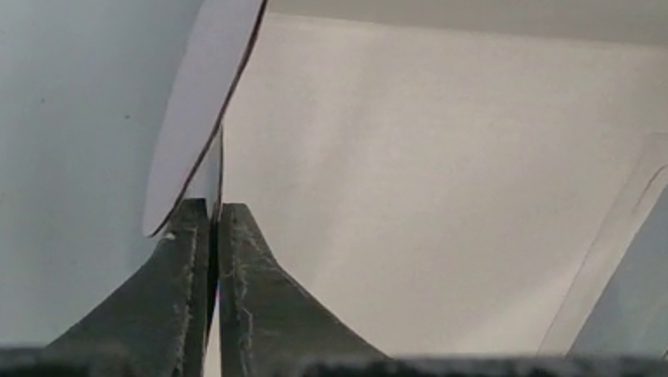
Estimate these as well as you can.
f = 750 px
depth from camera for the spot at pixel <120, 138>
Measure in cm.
41.4 centimetres
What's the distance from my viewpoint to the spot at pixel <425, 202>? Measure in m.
0.217 metres
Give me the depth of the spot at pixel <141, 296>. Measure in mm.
95 millimetres
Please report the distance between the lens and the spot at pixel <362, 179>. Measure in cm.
20.8 centimetres
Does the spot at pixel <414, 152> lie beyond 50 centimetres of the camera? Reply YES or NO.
NO
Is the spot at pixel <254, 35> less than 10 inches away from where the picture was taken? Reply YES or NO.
YES
